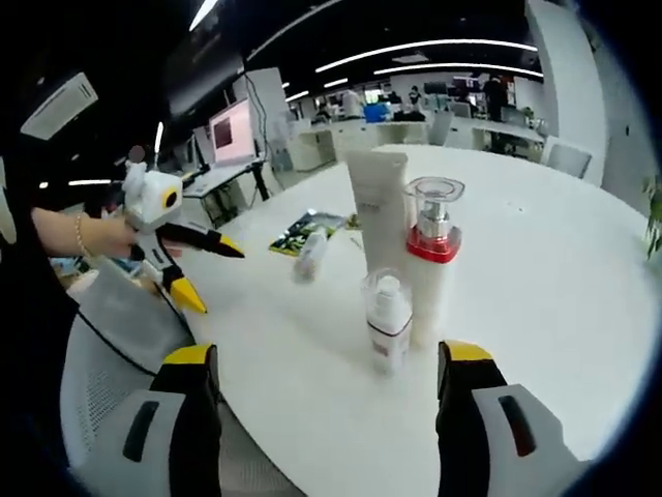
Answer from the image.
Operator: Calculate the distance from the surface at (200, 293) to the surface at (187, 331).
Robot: ~0.090 meters
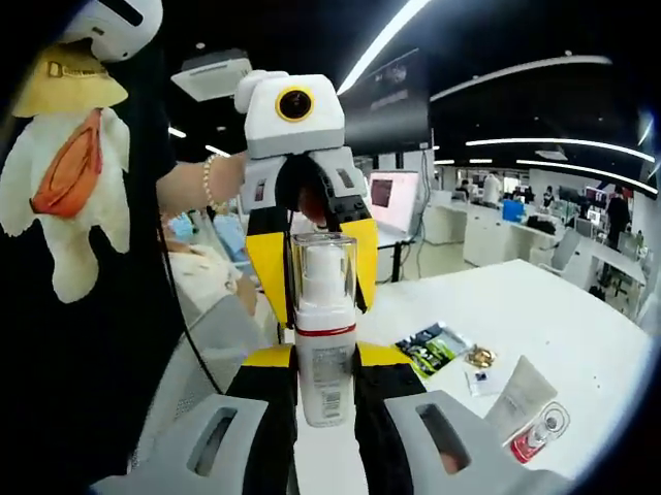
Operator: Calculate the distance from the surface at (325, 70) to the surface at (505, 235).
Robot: ~3.001 meters
